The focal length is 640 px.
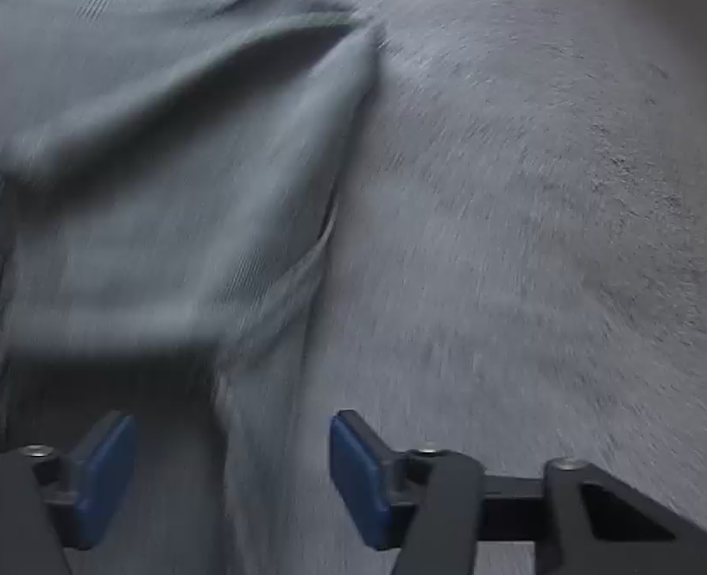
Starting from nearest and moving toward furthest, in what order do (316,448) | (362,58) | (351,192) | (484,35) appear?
(316,448)
(351,192)
(362,58)
(484,35)

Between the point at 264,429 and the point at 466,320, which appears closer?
the point at 264,429

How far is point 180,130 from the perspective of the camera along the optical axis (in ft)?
0.840

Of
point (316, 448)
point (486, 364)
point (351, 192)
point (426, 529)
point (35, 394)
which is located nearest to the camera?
point (426, 529)

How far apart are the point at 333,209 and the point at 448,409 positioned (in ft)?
0.296

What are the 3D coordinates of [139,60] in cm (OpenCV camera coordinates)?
(-10.3, -11.3, 29.0)

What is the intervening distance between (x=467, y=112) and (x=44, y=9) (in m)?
0.250

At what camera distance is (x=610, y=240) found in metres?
0.256

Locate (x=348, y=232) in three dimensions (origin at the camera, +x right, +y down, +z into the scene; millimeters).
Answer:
(-2, -21, 243)

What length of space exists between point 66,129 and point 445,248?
0.154 m

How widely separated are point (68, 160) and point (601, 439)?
8.48 inches

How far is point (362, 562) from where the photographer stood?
0.566ft

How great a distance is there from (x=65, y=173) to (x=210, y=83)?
3.47 inches

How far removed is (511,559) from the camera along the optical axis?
17.1 centimetres

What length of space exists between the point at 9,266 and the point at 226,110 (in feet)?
0.391

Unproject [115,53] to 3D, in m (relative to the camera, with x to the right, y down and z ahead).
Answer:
(-0.118, -0.121, 0.295)

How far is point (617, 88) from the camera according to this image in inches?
12.67

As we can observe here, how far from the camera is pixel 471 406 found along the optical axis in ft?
0.676

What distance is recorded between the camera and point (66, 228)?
0.718ft

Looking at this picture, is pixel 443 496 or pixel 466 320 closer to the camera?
pixel 443 496

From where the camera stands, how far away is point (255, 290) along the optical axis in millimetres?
212

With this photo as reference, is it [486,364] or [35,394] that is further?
[486,364]

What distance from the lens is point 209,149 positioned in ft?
0.837
